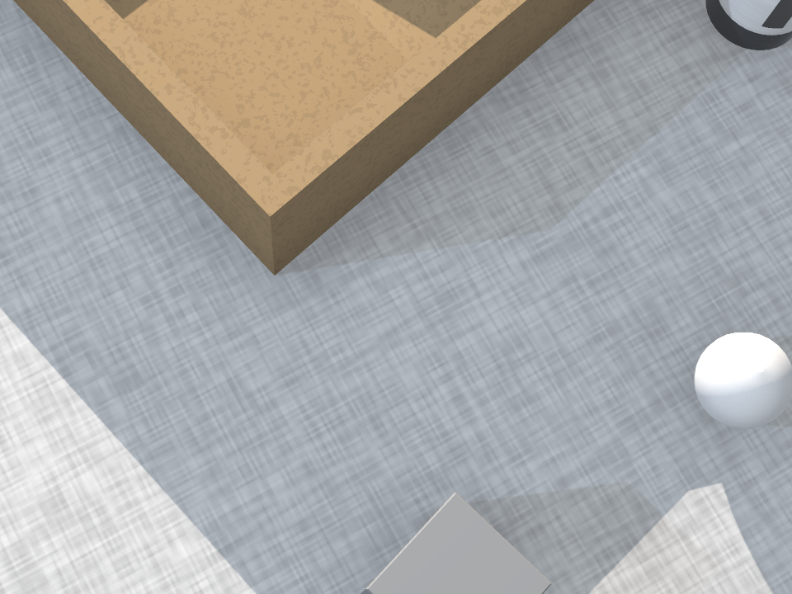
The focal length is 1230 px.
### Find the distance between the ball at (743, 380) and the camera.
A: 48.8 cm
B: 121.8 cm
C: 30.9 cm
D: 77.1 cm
A

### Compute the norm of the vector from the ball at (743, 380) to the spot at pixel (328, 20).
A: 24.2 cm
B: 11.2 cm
A

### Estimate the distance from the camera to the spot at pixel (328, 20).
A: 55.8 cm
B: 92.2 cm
A

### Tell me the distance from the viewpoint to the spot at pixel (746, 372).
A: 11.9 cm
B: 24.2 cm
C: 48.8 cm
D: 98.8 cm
C

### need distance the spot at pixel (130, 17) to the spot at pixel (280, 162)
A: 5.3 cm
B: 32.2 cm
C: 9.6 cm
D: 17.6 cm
C

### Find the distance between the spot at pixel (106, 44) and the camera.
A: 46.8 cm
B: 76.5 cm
A

